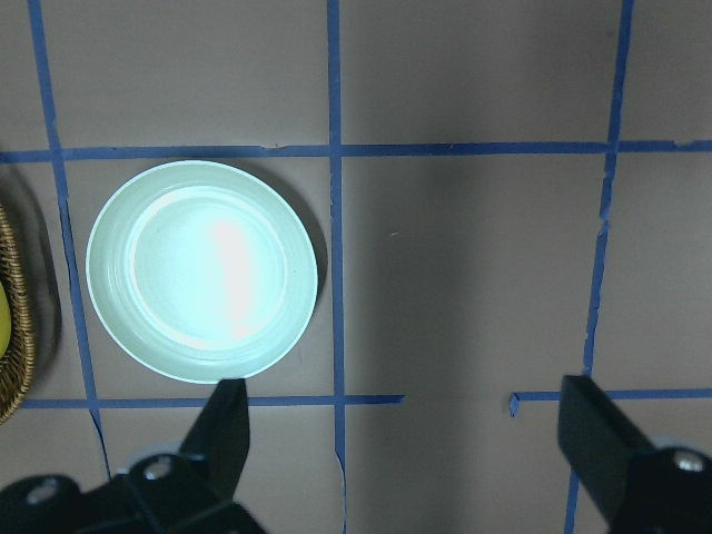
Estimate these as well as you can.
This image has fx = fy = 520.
Operator: how far ahead along the gripper direction is the plate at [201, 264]
In millimetres, please.
Robot: 306
Operator: Looking at the gripper, is the plate off to its left or its right?
Robot: left
